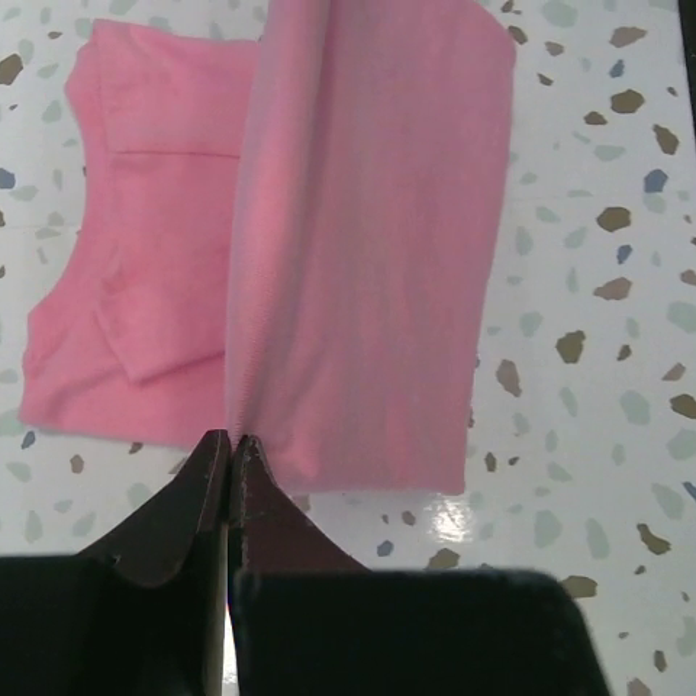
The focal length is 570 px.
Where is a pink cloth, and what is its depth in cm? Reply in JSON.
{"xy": [128, 334], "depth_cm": 32.3}
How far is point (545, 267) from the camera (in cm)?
31.6
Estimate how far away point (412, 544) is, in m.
0.303
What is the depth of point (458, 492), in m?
0.304
